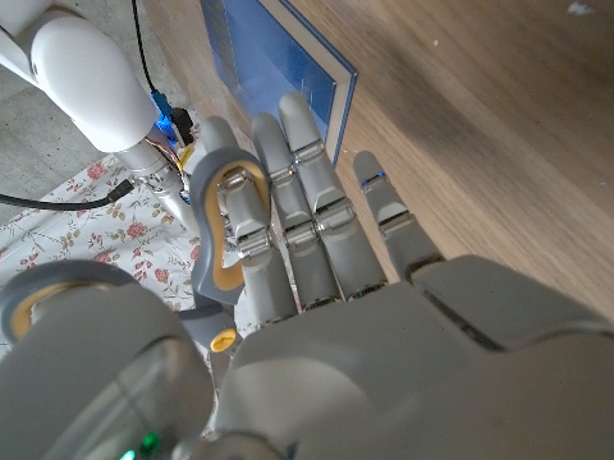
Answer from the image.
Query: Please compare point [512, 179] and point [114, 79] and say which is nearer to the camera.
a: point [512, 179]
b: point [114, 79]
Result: a
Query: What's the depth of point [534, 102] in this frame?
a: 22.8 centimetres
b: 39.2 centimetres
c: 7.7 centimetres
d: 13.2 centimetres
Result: d
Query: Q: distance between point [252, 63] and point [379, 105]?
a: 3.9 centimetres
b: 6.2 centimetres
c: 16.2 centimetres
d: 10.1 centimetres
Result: c
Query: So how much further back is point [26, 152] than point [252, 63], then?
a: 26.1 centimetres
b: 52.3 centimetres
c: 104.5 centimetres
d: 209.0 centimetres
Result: b
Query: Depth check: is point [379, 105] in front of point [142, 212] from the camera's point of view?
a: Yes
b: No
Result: a
